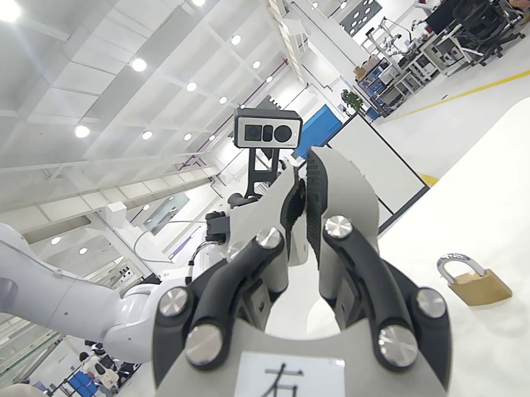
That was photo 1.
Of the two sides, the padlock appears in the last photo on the right.
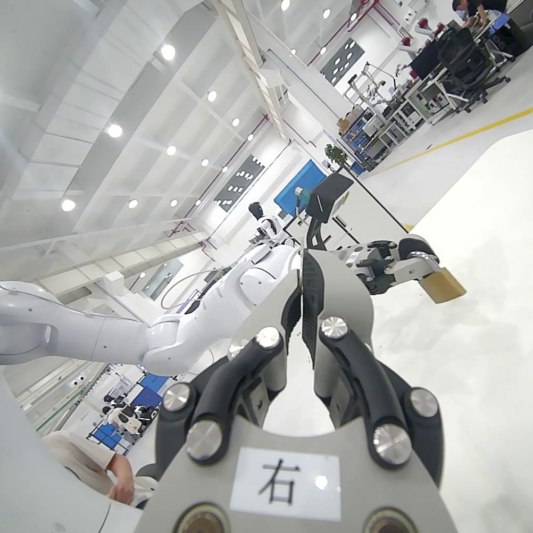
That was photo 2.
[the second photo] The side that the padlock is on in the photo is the right.
